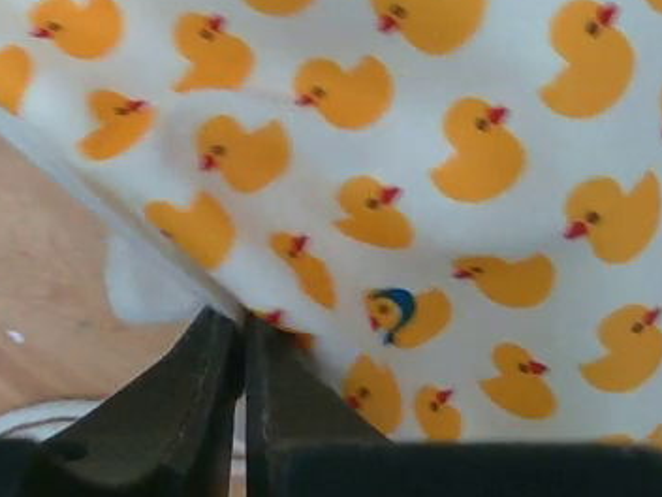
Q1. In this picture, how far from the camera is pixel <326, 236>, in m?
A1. The depth is 0.125 m.

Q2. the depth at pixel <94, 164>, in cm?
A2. Depth: 11.9 cm.

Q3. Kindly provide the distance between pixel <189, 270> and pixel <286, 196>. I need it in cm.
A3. About 2.2 cm apart.

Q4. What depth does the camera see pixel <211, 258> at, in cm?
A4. Roughly 12.3 cm from the viewpoint.

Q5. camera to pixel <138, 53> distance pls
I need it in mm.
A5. Its depth is about 119 mm.

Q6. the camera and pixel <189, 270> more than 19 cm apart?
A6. No.

